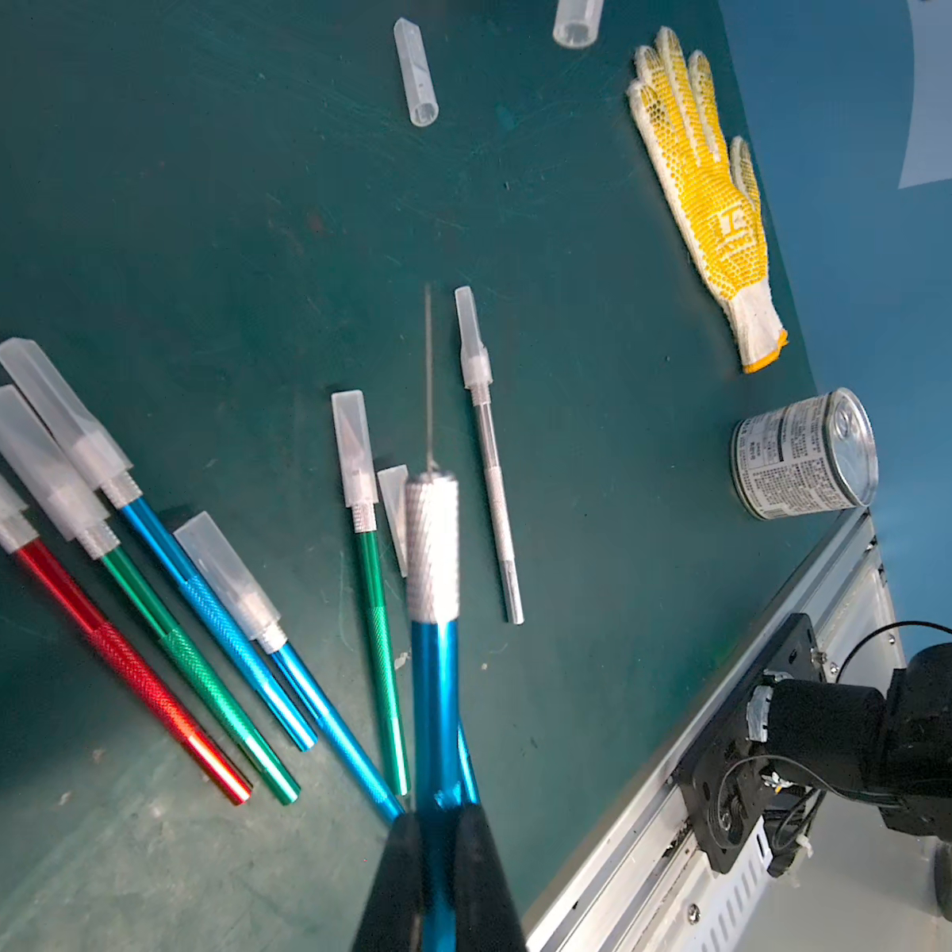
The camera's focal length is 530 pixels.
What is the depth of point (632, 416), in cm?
30.9
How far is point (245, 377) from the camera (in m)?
0.181
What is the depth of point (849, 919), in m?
0.412
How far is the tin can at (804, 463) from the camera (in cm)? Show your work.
Physical size ≈ 7.0 cm
Edge pixels: (794, 402), (813, 513)
Size in the image = sqrt((813 - 794)^2 + (513 - 402)^2) = 113 px
Distance from the camera = focal length * physical size / size in the image = 530 * 7.0 / 113 = 32.8 cm
